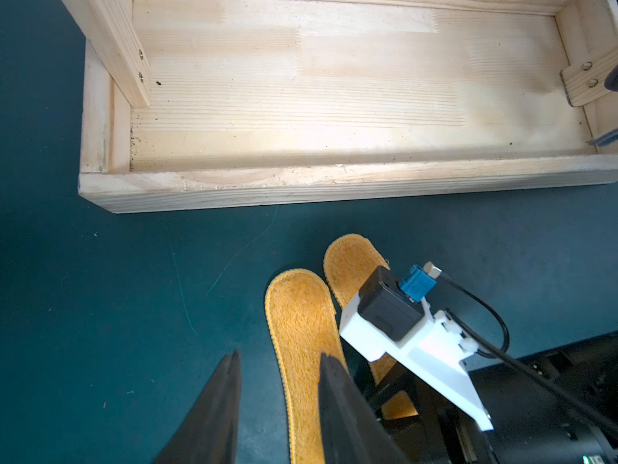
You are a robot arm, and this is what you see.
### From this vantage point, how far off is the surface at (340, 286), in cm?
About 25.1 centimetres.

### Camera-wise, the surface at (59, 34) or the surface at (517, 83), which is closer?
The surface at (59, 34).

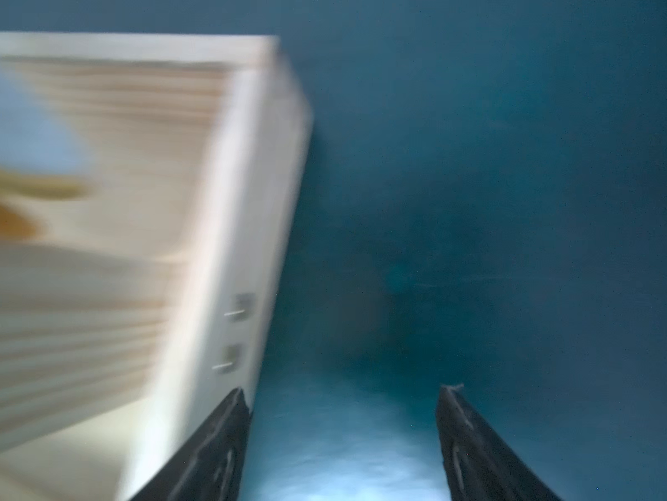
### From this vantage point, how far off is the surface at (294, 261), in cm?
About 15.5 centimetres.

### Camera-wise, the surface at (605, 312) or the surface at (328, 26), which is closer?
The surface at (605, 312).

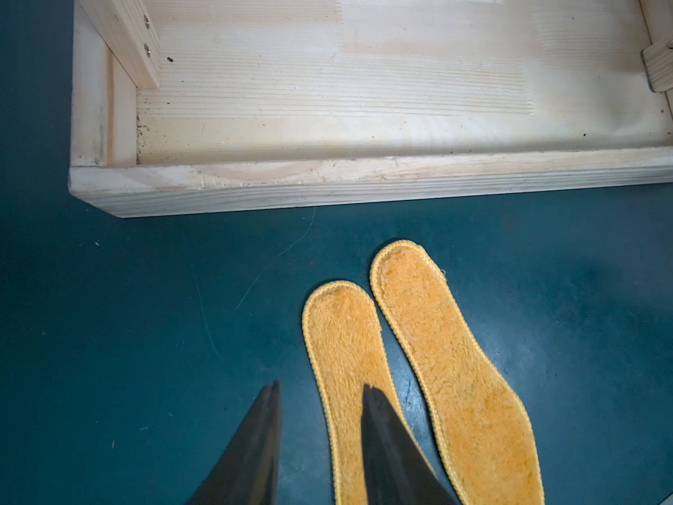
### From this vantage point, how far off is the surface at (553, 292), in cm?
About 26.8 centimetres.

### Camera-wise, the surface at (237, 187) or the surface at (460, 209), which is closer?
The surface at (237, 187).

